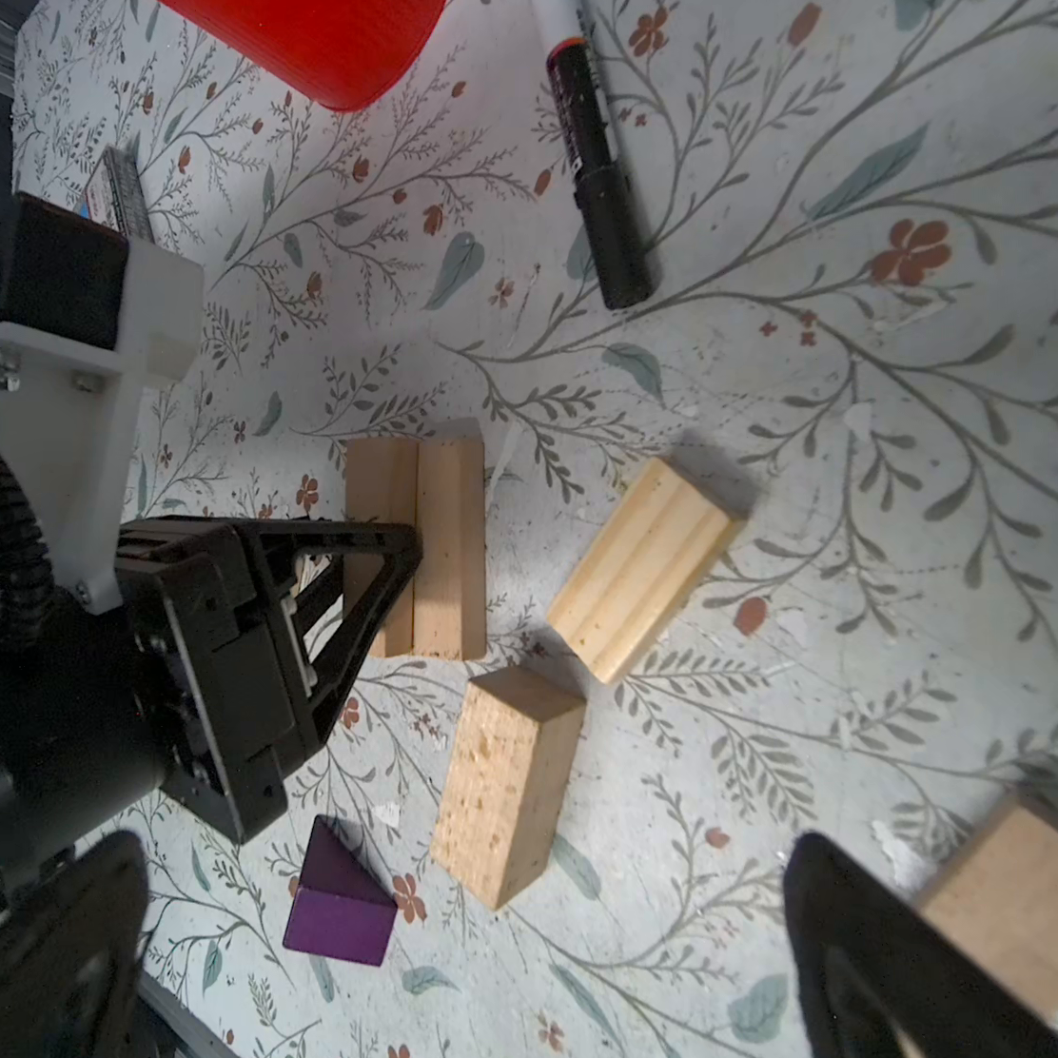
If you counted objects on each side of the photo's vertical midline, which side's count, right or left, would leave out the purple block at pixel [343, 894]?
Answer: right
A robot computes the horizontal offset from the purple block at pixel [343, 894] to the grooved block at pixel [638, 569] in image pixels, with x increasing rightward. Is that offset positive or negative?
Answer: positive
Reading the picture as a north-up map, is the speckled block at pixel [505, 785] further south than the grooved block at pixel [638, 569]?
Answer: yes
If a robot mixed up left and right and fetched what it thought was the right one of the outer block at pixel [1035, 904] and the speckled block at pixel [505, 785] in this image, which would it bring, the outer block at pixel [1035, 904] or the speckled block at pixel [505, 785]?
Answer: the speckled block
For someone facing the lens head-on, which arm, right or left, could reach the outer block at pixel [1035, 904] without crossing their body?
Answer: left
